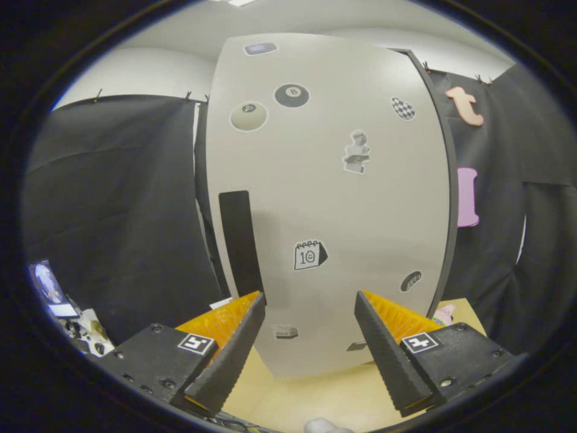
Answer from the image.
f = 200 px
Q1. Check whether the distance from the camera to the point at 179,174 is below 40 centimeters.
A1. no

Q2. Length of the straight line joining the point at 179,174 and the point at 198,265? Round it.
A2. 0.62 meters

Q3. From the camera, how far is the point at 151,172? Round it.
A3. 0.89 meters

